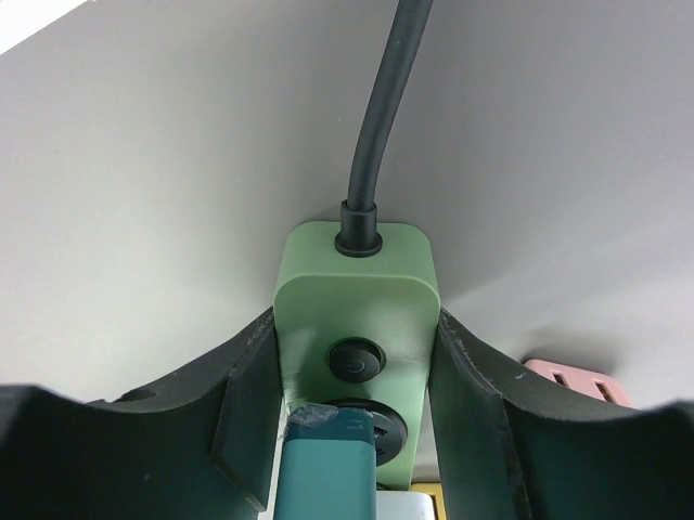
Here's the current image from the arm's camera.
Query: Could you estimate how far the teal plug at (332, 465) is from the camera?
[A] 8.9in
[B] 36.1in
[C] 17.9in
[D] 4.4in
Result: [D]
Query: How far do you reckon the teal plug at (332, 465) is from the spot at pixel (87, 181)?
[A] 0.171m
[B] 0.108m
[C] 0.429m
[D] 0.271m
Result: [B]
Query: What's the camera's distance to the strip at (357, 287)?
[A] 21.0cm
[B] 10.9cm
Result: [B]
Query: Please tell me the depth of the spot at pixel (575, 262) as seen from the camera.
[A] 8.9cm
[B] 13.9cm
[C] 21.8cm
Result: [B]
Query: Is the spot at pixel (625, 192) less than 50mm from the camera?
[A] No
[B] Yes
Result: [A]
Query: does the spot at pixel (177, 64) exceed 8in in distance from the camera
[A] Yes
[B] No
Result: [B]
